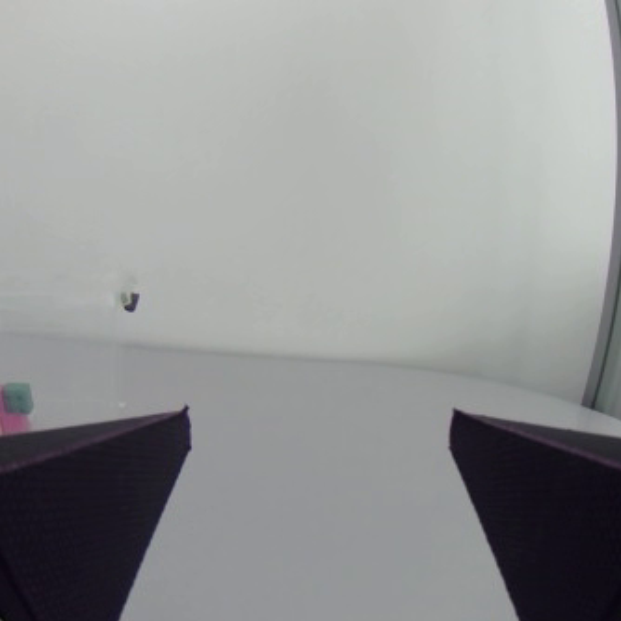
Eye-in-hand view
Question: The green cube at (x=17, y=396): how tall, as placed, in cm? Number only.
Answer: 6.9

